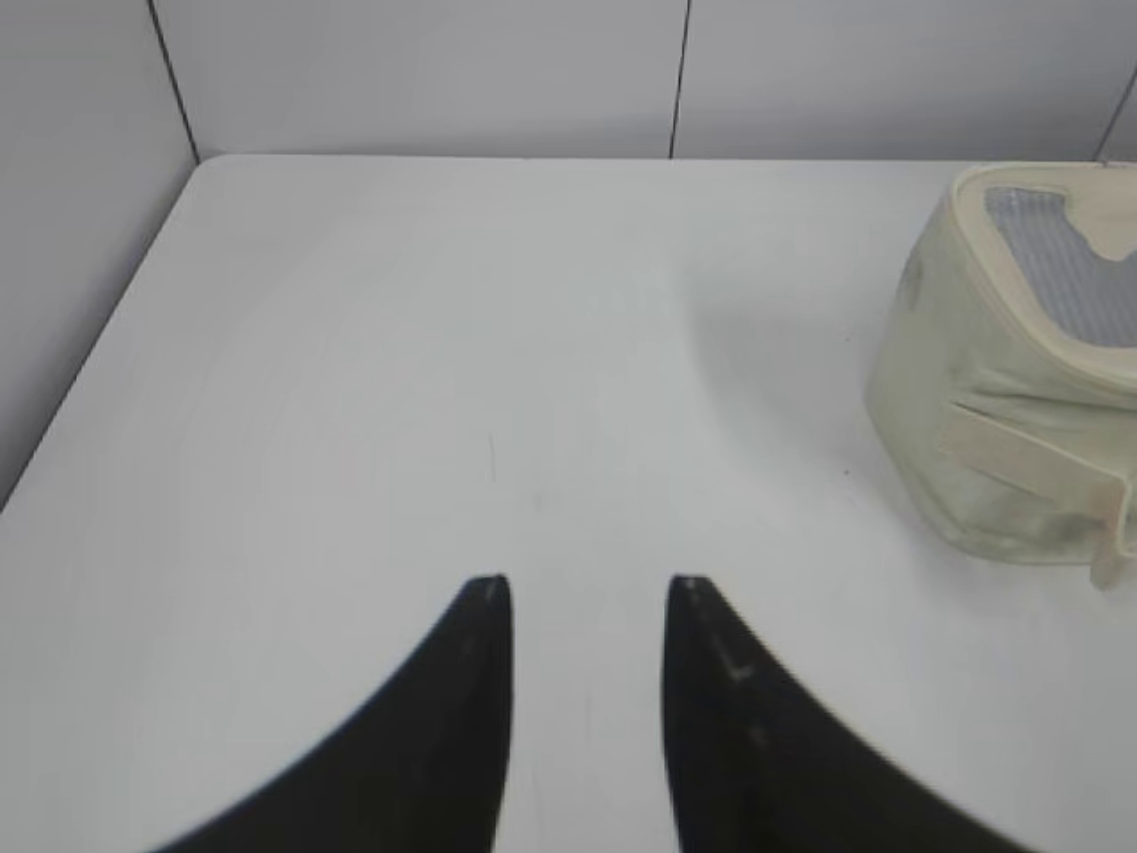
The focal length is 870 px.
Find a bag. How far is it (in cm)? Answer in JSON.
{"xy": [1013, 365], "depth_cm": 37.1}
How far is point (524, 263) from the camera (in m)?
0.611
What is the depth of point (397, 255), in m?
0.615
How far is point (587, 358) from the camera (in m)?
0.542
